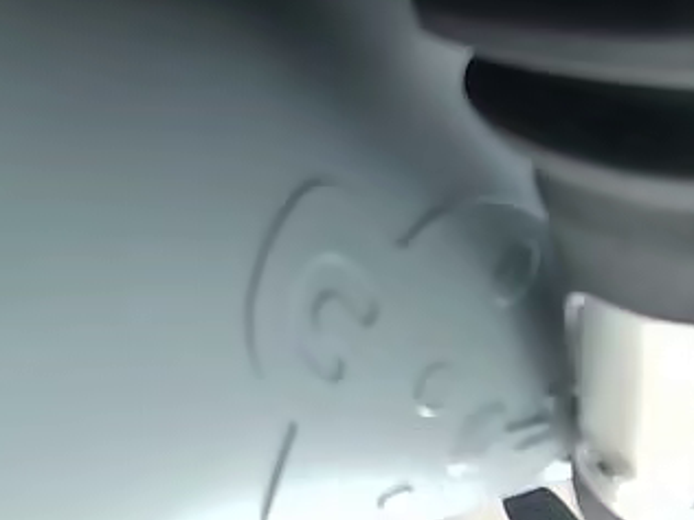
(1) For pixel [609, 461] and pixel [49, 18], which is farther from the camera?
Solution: pixel [609, 461]
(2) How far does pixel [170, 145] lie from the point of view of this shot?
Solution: about 7.0 centimetres
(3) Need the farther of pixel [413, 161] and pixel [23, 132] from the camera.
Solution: pixel [413, 161]
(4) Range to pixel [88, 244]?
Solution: about 6.5 centimetres
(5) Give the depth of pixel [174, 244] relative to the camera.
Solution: about 6.9 centimetres
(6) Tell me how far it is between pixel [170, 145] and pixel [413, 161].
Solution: about 3.0 centimetres
